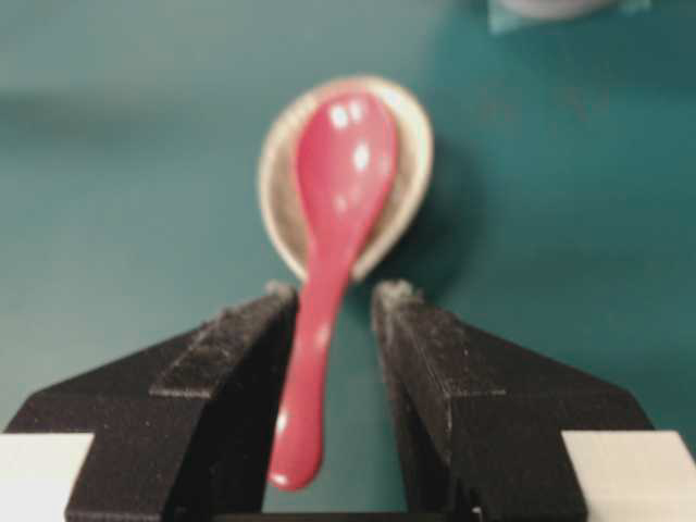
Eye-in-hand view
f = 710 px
* **viewer distance to point (x=688, y=309):** 22 cm.
* **point (x=494, y=33)/point (x=390, y=186) farther from lens:** Point (x=494, y=33).
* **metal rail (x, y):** Not in the image.
* **the small cream dish observed depth:** 25 cm.
